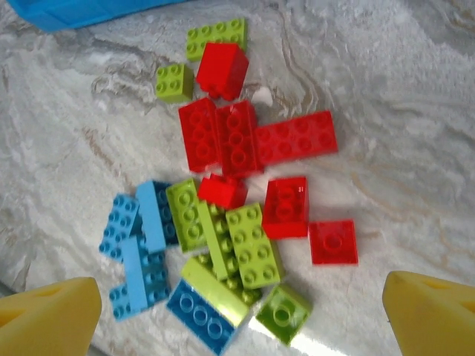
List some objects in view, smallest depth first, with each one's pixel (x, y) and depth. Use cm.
1. red toy brick: [331, 242], 21.0 cm
2. green toy brick: [284, 311], 21.9 cm
3. green toy brick: [228, 297], 22.3 cm
4. red toy brick: [286, 211], 22.4 cm
5. green toy brick: [258, 258], 22.7 cm
6. red toy brick: [297, 138], 23.2 cm
7. red toy brick: [226, 193], 23.5 cm
8. green toy brick: [215, 228], 23.7 cm
9. blue toy brick: [199, 317], 24.2 cm
10. red toy brick: [222, 70], 25.2 cm
11. red toy brick: [235, 124], 25.5 cm
12. blue toy brick: [158, 228], 25.6 cm
13. blue toy brick: [146, 274], 25.9 cm
14. red toy brick: [197, 119], 26.8 cm
15. blue toy brick: [119, 298], 27.6 cm
16. green toy brick: [183, 201], 27.6 cm
17. green toy brick: [234, 30], 27.9 cm
18. blue toy brick: [124, 220], 28.3 cm
19. green toy brick: [174, 84], 28.3 cm

